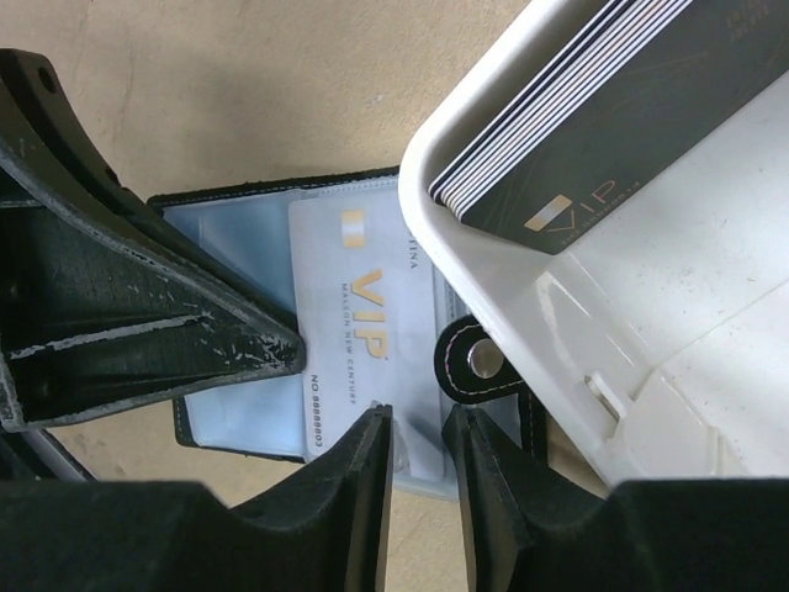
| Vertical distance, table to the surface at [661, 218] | 0 in. |
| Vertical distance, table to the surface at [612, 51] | 2 in. |
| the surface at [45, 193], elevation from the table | 3 in. |
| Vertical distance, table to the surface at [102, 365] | 3 in. |
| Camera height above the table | 6 in. |
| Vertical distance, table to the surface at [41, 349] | 3 in. |
